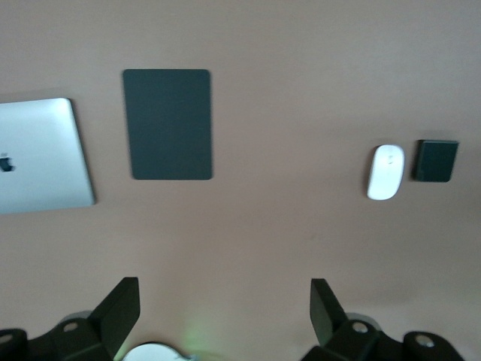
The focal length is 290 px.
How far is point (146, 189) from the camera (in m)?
0.59
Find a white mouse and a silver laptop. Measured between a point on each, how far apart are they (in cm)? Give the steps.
White mouse: at (388, 162), depth ≈ 56.4 cm
Silver laptop: at (43, 176), depth ≈ 57.0 cm
Difference in the image plane ≈ 67.6 cm
Depth difference = 57.0 − 56.4 = 0.6 cm
Straight-line distance = √(difference in the image plane² + depth difference²) = √(67.6² + 0.6²) = 67.6 cm
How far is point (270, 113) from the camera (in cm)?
55.5
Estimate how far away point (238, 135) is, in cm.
56.5
